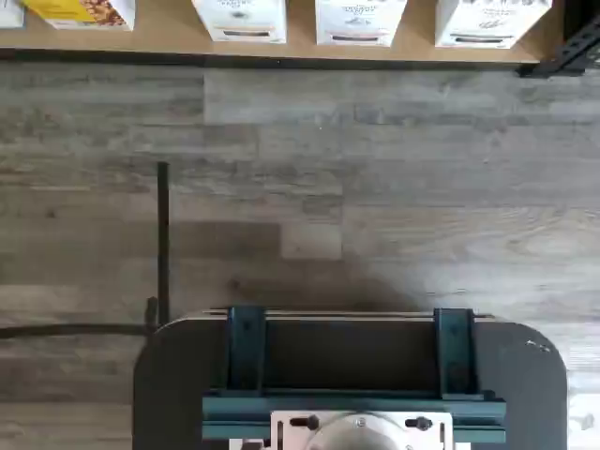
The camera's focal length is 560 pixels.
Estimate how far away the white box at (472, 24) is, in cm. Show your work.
Real span ≈ 15.1 cm
Edge pixels: (435, 24), (534, 24)
Apparent span = 534 − 435 = 99 px
Depth = focal length × real span / apparent span = 560 × 15.1 / 99 = 85.4 cm
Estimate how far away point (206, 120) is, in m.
1.00
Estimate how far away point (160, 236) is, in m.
1.01
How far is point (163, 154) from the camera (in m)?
1.01
